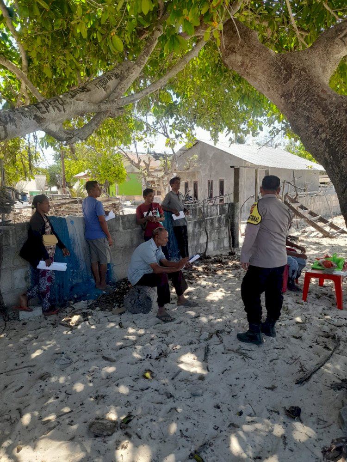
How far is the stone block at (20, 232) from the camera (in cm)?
450.4
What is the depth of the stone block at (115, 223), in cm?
579.7
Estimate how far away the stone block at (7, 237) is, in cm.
434.8
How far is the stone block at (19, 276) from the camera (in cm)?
455.1
